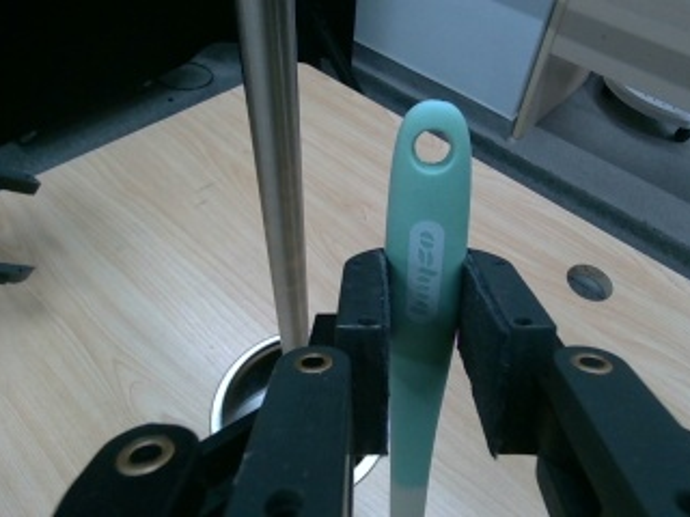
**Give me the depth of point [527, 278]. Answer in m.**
0.48 meters

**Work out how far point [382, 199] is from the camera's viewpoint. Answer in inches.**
22 inches

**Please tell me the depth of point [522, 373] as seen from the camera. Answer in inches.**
3 inches

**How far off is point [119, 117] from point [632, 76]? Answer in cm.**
162 centimeters

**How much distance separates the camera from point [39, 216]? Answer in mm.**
528 millimeters

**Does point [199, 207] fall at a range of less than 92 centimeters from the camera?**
yes

